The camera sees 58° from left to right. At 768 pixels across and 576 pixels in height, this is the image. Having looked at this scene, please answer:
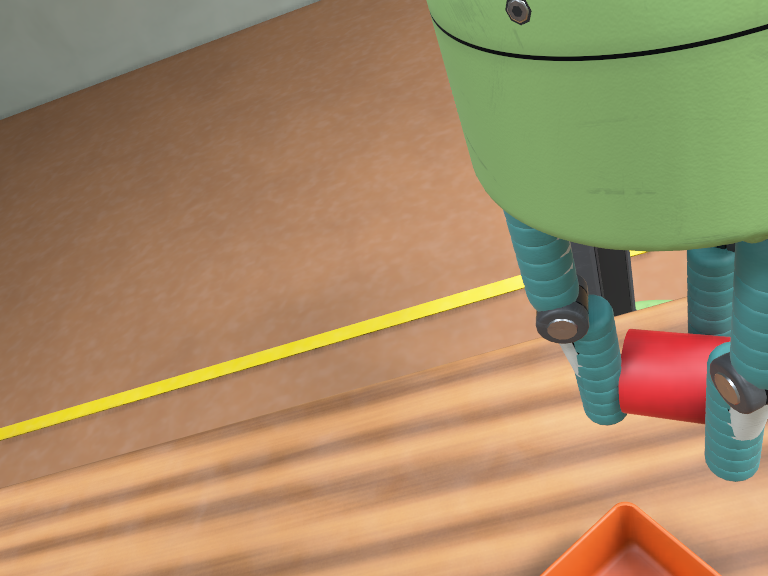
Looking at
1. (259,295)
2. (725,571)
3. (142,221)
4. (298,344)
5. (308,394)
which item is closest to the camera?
(725,571)

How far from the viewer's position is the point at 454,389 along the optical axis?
24.66 inches

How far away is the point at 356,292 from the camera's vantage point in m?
2.067

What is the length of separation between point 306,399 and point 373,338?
0.250 meters

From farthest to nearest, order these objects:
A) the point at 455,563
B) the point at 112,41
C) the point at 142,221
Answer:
the point at 112,41
the point at 142,221
the point at 455,563

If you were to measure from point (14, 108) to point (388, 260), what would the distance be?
3.236 m

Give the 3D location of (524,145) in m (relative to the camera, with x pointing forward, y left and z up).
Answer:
(0.115, -0.024, 0.024)

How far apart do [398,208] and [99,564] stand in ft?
5.845

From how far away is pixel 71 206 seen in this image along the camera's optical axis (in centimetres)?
308.5

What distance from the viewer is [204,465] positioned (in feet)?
2.158

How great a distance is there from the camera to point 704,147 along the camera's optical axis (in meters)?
0.100

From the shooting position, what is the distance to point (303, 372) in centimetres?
190.4

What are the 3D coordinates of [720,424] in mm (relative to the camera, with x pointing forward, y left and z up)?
(174, -85, -35)

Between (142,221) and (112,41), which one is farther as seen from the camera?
(112,41)

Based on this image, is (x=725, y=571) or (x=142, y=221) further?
(x=142, y=221)

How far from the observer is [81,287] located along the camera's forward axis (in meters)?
2.581

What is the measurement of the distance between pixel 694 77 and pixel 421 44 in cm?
319.9

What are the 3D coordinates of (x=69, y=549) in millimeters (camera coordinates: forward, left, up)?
(639, 293, -243)

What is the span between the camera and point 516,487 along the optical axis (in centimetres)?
54.1

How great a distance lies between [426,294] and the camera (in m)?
1.965

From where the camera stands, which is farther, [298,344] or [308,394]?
[298,344]

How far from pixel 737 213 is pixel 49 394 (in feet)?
7.859

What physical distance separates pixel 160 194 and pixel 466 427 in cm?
256.9
